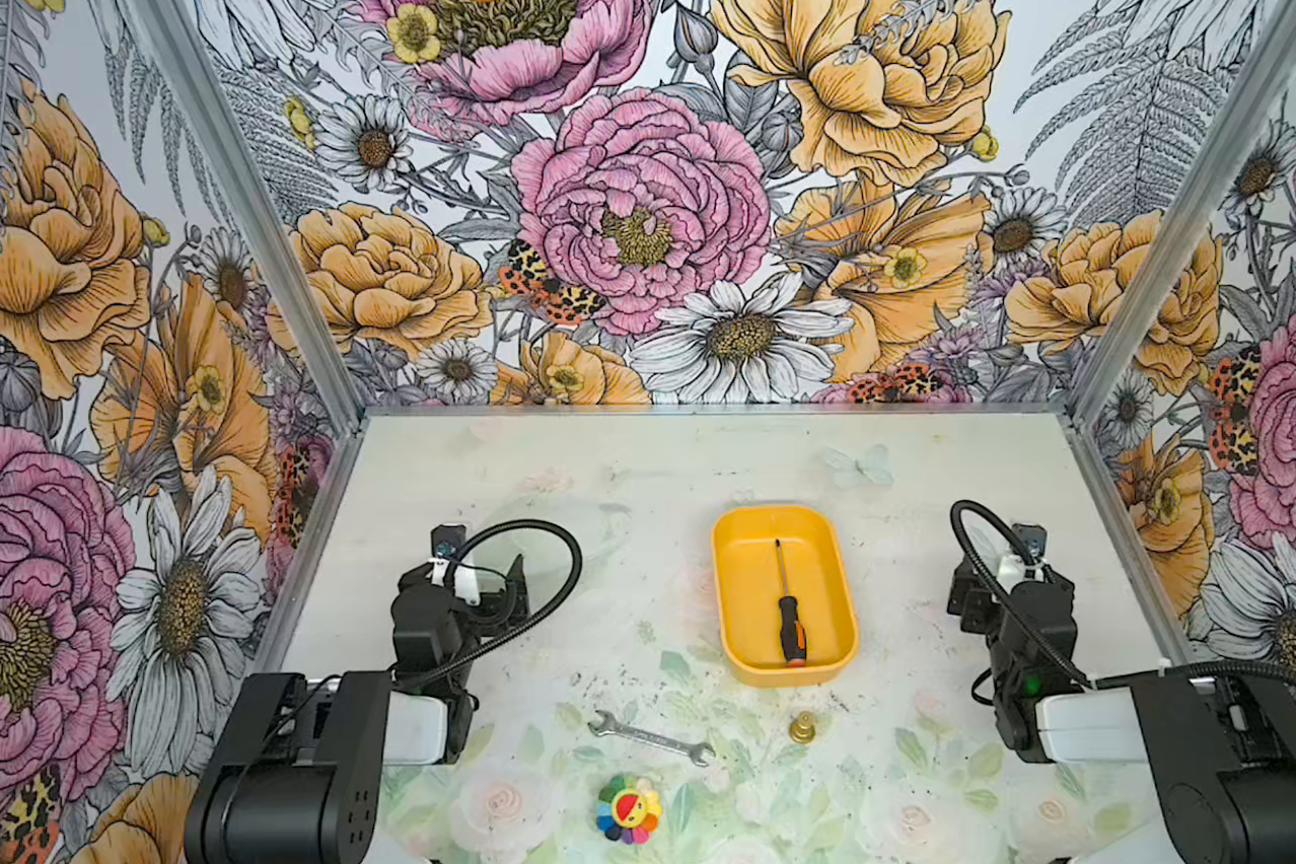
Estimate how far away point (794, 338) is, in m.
1.177
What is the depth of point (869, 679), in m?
0.948
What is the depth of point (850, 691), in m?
0.937
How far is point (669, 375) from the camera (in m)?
1.234
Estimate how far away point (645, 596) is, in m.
1.027
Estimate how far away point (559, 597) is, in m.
0.730
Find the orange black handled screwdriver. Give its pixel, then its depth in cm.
(794, 642), 94.7 cm
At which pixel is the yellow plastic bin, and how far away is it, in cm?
(816, 562), 105.6 cm
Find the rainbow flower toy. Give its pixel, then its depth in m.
(627, 802), 0.836 m
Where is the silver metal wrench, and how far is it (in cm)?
(608, 727), 90.3 cm
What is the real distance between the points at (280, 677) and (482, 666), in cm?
45.2
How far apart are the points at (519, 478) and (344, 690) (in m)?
0.656
